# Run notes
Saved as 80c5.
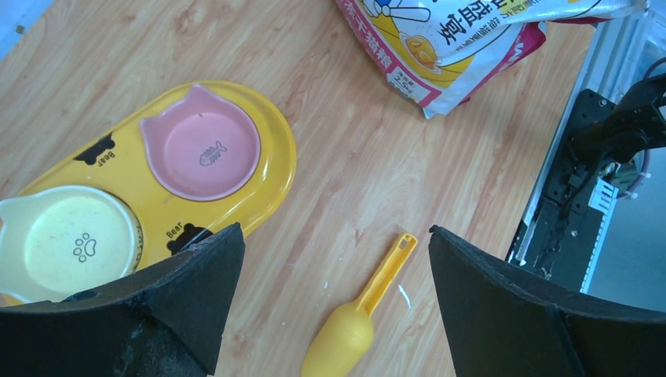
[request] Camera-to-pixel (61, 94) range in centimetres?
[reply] 42.5 centimeters from the camera.
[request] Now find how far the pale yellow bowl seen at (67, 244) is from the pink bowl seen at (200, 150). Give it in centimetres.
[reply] Close to 17.6 centimeters.
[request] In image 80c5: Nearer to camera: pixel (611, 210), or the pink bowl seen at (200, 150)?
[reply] The pink bowl seen at (200, 150) is nearer.
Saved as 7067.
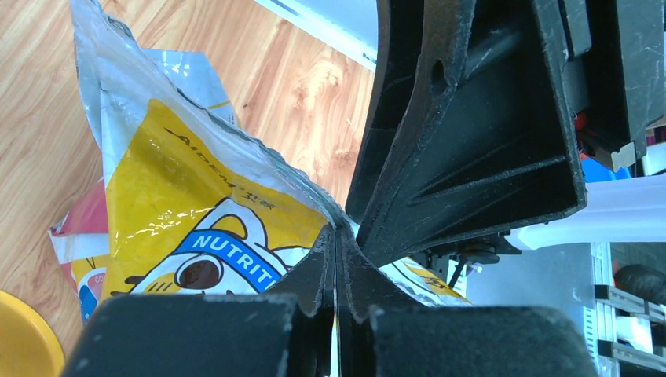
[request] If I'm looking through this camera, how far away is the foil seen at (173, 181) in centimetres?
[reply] Roughly 15.8 centimeters.
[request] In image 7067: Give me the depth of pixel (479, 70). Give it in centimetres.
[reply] Pixel (479, 70) sits about 8.3 centimeters away.
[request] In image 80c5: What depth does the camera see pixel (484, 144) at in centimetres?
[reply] Depth: 50.5 centimeters.
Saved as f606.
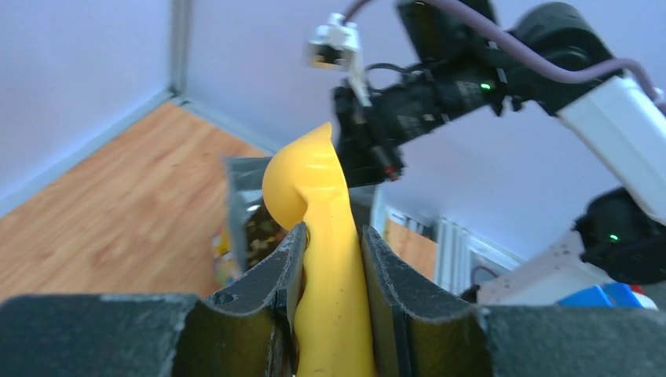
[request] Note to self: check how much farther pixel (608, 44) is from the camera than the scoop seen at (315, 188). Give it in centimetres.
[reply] By about 37.7 centimeters.
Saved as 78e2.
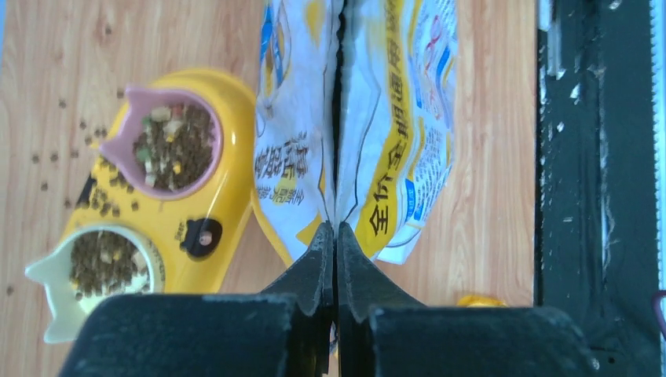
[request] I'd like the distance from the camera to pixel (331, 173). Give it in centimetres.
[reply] It's 14.8 centimeters away.
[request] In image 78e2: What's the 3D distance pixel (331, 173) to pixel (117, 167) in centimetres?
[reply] roughly 34.9 centimeters
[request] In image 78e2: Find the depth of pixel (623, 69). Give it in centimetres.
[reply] That's 37.9 centimeters.
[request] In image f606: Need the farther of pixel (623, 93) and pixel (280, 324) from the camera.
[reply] Pixel (623, 93) is deeper.
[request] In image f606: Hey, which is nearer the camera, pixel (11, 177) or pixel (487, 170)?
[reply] Pixel (11, 177) is in front.
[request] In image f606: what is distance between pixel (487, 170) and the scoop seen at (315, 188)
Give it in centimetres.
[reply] Close to 68.2 centimeters.
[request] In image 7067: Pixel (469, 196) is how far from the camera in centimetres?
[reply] Roughly 12.2 centimeters.
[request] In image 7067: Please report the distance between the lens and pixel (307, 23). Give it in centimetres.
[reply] It's about 51.1 centimeters away.
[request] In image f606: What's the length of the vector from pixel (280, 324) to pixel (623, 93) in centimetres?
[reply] roughly 32.8 centimeters
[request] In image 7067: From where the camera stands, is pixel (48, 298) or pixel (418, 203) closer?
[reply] Pixel (418, 203) is nearer.
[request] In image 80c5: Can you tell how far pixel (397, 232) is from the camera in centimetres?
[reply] It's 46.4 centimeters away.
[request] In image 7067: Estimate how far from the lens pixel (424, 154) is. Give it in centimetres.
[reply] Roughly 10.6 centimeters from the viewpoint.
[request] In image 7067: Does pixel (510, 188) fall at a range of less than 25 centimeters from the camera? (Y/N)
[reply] Y.
